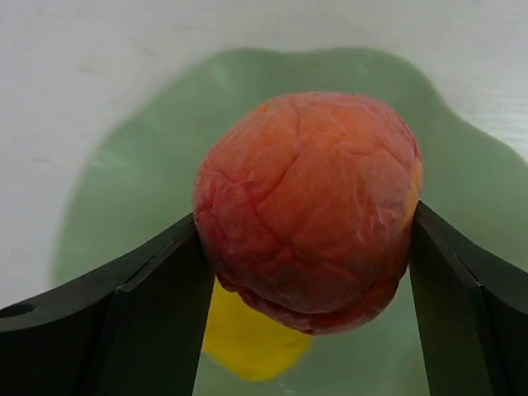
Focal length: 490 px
Give the pixel coordinates of a red fruit.
<305, 207>
Measure the gap from the fingertips to the mint-green bowl @ <486, 187>. Report lengths in cm.
8.7
